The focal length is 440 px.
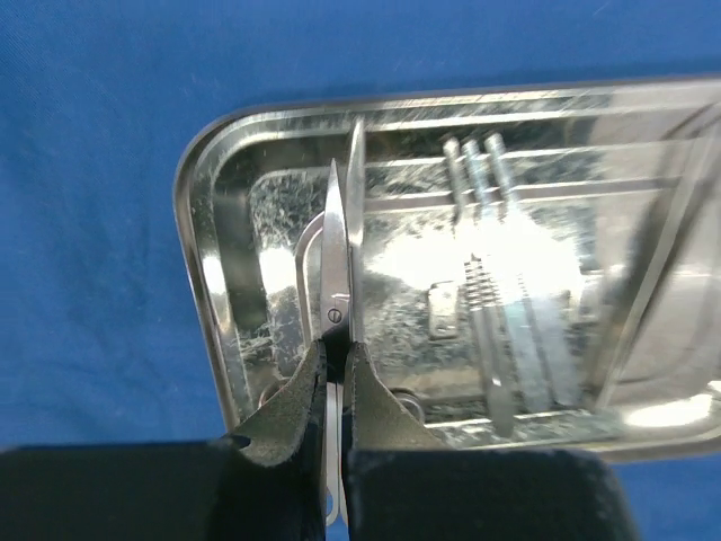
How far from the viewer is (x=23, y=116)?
14.0 centimetres

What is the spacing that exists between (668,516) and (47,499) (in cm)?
29.1

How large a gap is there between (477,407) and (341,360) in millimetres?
97

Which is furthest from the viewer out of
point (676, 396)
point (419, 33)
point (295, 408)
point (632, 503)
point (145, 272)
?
point (632, 503)

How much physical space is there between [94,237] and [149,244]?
19 mm

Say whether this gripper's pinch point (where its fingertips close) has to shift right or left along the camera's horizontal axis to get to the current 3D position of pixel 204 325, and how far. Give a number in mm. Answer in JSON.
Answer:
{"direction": "left", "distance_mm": 56}

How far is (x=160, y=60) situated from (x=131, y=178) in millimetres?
40

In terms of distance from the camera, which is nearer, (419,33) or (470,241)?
(419,33)

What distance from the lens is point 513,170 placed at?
15.8cm

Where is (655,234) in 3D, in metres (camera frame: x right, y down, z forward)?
(0.112, -0.015, 0.170)

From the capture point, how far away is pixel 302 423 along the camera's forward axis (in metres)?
0.082

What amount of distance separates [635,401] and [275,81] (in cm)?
20.3

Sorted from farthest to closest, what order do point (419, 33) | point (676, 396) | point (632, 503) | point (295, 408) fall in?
point (632, 503)
point (676, 396)
point (419, 33)
point (295, 408)

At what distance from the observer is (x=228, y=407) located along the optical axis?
0.185 meters

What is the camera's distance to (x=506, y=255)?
0.555 feet

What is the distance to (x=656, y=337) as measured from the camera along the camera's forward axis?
7.37 inches

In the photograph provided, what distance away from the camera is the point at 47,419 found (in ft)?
0.604

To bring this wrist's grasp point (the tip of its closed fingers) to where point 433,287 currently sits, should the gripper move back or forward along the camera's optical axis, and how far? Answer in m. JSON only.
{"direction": "forward", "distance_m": 0.025}

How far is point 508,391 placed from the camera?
0.193m

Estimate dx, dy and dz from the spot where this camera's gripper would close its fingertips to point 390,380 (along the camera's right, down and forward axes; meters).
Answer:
(0.018, 0.021, 0.039)

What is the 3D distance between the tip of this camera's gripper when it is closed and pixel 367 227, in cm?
4.5

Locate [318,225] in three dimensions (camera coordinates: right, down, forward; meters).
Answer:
(-0.018, -0.018, 0.161)

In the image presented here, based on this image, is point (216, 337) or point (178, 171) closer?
point (178, 171)

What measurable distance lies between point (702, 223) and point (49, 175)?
0.240m

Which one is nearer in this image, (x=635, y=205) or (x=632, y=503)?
(x=635, y=205)

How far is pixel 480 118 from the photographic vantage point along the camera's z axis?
0.491 feet

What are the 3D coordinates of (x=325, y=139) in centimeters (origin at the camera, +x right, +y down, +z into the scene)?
(-1.5, -4.6, 14.9)
